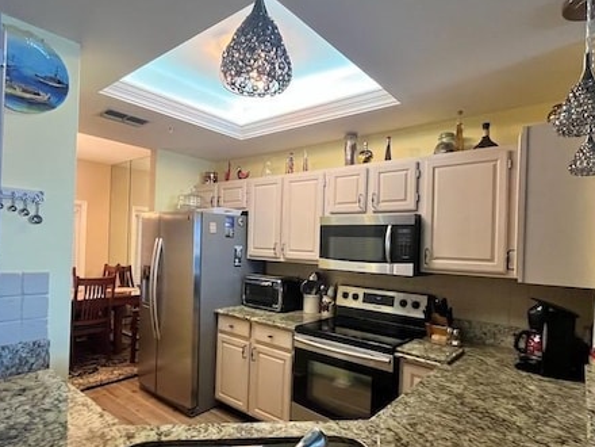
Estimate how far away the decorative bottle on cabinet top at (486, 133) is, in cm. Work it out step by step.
Endpoints: (485, 121), (485, 148)
Physical span ≈ 16.0 cm
Span in the image = 148 − 121 = 27 px
Focal length ≈ 350 px
Depth = focal length × physical span / span in the image = 350 × 16.0 / 27 = 207.4 cm
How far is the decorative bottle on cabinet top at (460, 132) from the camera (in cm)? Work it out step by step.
Endpoints: (460, 109), (460, 150)
Physical span ≈ 27.5 cm
Span in the image = 150 − 109 = 41 px
Depth = focal length × physical span / span in the image = 350 × 27.5 / 41 = 234.8 cm
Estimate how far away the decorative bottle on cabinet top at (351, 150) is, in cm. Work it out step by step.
Endpoints: (351, 131), (351, 165)
Physical span ≈ 26.5 cm
Span in the image = 165 − 131 = 34 px
Depth = focal length × physical span / span in the image = 350 × 26.5 / 34 = 272.8 cm
